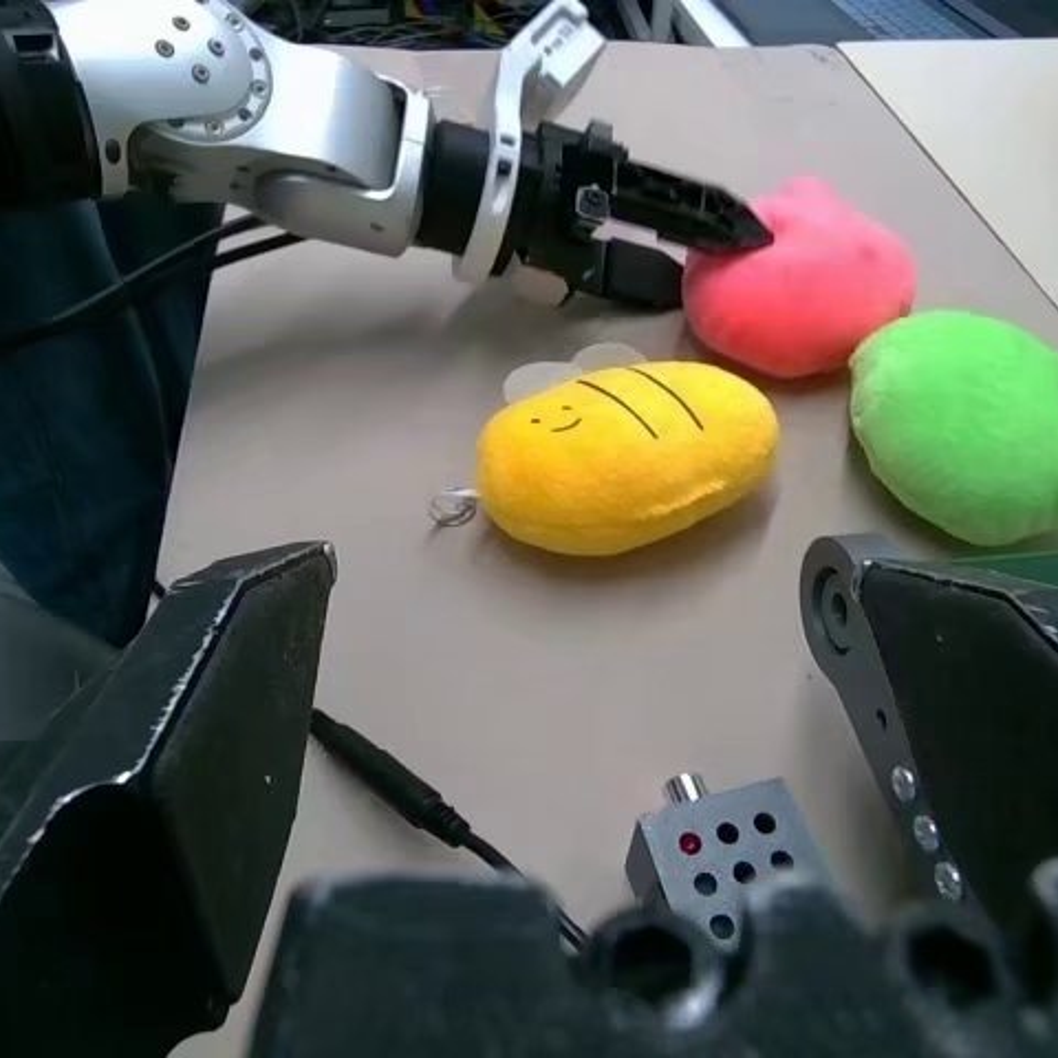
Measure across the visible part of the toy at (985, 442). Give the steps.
Real span ≈ 9.1 cm
Edges: (919, 315), (1033, 534)
Span in pixels = √((1033 − 919)² + (534 − 315)²) = 247 px
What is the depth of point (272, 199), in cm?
31.9
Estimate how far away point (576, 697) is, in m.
0.273
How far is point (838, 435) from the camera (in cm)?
34.6
